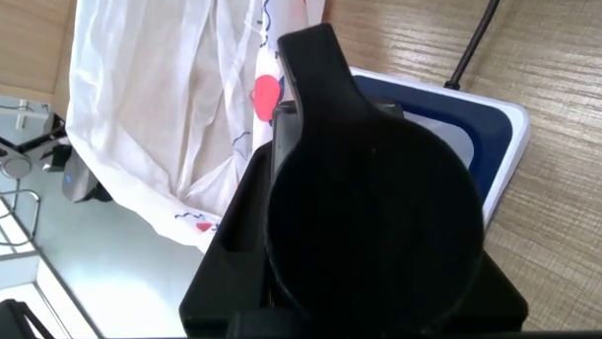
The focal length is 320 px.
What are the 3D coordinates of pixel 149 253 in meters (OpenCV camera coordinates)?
(-0.748, 0.414, 1.571)

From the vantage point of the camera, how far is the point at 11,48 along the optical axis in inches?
19.18

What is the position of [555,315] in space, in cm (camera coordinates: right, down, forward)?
(13.8, 8.0, 17.4)

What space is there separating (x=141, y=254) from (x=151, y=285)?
0.17m

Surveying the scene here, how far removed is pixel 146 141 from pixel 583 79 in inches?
14.15

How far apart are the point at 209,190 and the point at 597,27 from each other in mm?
309

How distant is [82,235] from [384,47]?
89.10 inches

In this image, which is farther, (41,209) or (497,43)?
(41,209)

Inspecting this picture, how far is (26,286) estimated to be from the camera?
227.7 centimetres

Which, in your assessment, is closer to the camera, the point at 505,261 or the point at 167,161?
the point at 505,261

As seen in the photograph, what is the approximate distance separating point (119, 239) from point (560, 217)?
6.358 feet

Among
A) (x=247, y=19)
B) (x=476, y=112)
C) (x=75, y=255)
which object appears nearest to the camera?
(x=476, y=112)

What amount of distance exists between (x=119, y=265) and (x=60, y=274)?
704 mm

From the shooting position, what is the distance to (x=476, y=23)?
0.667ft

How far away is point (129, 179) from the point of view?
0.943ft

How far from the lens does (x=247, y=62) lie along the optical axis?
0.972 ft

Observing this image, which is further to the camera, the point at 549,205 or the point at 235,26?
the point at 235,26

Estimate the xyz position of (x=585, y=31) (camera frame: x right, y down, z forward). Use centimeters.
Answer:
(15.6, -7.6, 17.6)

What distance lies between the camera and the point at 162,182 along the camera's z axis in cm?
33.2

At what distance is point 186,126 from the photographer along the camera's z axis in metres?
0.33

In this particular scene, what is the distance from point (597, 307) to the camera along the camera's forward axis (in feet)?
0.54

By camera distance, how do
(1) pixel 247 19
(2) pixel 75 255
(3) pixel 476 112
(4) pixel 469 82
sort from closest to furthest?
1. (3) pixel 476 112
2. (4) pixel 469 82
3. (1) pixel 247 19
4. (2) pixel 75 255

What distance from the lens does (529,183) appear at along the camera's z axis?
0.604ft
